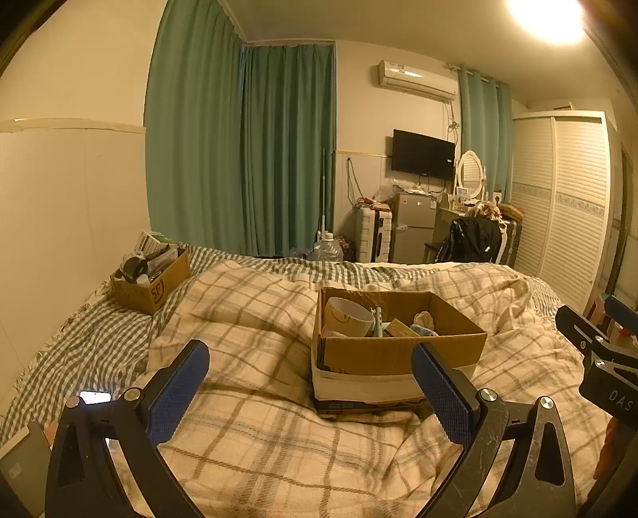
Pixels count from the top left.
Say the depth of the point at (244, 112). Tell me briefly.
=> 2.03 m, roughly.
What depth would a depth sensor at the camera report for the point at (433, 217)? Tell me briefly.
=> The point at (433, 217) sits about 2.06 m away.
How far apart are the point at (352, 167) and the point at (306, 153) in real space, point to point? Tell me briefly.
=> Around 0.48 m.
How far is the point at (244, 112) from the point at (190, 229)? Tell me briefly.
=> About 1.54 m, straight-line.
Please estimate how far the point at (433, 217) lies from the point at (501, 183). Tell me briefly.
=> I get 1.30 m.
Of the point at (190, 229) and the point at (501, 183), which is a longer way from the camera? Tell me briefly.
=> My answer is the point at (501, 183).
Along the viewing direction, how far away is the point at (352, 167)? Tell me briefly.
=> That's 2.27 m.
